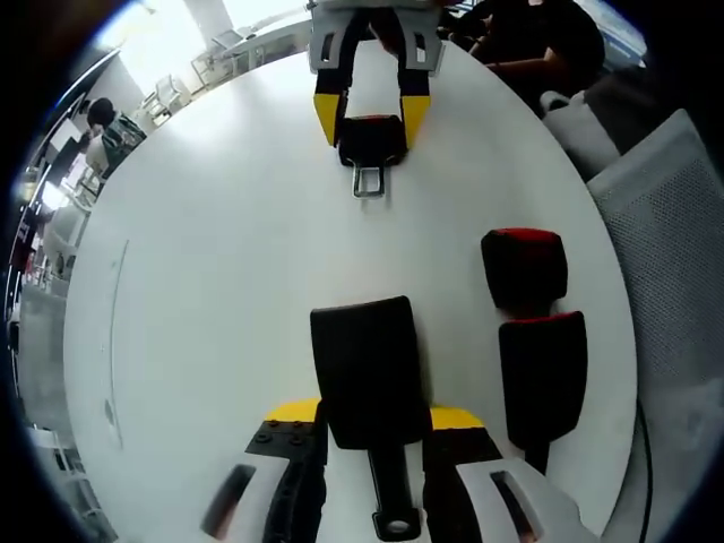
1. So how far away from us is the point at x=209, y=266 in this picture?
Approx. 0.158 metres
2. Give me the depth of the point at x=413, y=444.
Approx. 0.116 metres
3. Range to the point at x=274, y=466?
Approx. 0.052 metres
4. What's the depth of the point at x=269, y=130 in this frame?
Approx. 0.198 metres
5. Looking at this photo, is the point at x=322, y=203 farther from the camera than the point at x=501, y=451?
Yes
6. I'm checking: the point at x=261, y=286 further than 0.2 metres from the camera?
No
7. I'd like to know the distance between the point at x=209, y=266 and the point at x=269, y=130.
Approx. 0.157 metres
